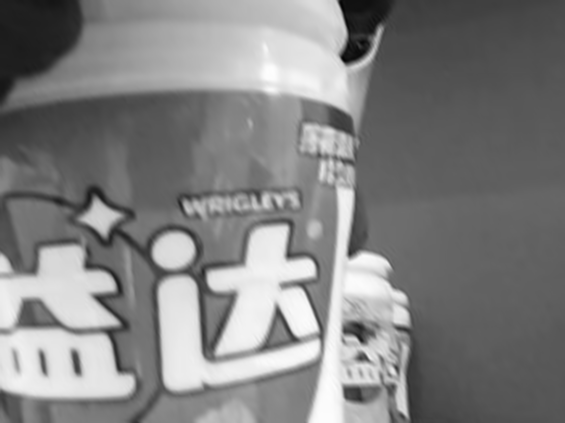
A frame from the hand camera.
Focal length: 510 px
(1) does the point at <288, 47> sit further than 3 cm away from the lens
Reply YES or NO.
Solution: YES
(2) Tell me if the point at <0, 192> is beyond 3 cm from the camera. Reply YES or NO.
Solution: YES
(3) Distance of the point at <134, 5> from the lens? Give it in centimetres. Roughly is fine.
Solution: Depth: 6 cm.
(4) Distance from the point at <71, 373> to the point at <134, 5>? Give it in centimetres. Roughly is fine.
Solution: Around 5 cm, point to point.
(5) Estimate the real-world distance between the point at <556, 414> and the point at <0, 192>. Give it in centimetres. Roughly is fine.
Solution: Estimated: 33 cm.
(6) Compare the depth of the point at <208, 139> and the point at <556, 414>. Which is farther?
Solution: The point at <556, 414> is farther.
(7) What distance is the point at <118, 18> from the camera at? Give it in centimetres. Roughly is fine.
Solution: 6 cm from the camera.
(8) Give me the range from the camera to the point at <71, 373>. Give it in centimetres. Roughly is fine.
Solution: The point at <71, 373> sits about 6 cm away.
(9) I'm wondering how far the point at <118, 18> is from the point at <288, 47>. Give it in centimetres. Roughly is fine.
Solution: 2 cm or so.
